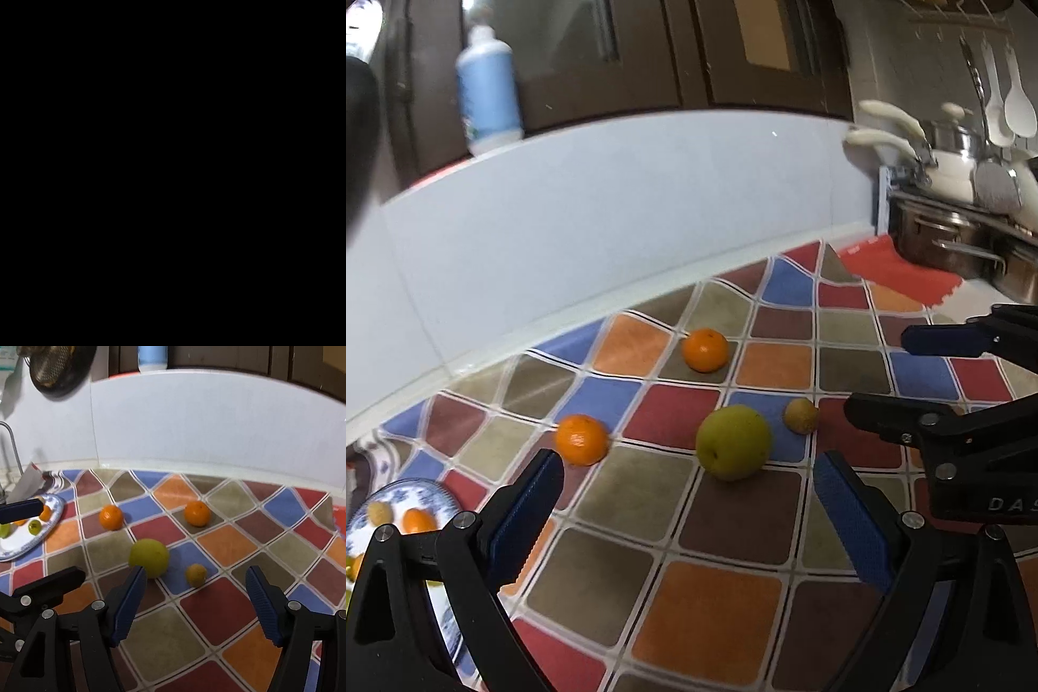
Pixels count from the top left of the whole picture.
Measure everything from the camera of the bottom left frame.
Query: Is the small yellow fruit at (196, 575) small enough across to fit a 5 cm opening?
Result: Yes
